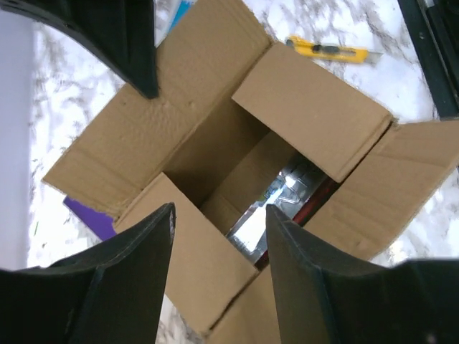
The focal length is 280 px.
After a vertical flip (top swapped with bottom), which half of the image would the yellow utility knife at pixel <354, 55> be in, right or left?
(a) right
(b) left

a

If we cropped this photo down to only its left half, would the yellow utility knife at pixel <354, 55> still be in it?
(a) no
(b) yes

a

